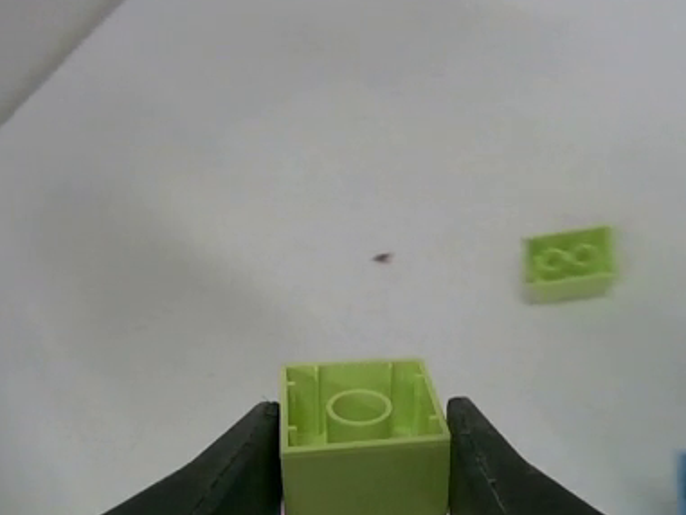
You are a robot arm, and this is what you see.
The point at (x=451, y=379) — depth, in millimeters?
395

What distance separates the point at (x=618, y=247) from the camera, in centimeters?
38.9

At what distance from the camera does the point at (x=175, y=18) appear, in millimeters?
728

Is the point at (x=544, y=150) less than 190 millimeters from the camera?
no

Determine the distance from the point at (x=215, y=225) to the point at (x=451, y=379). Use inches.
9.4

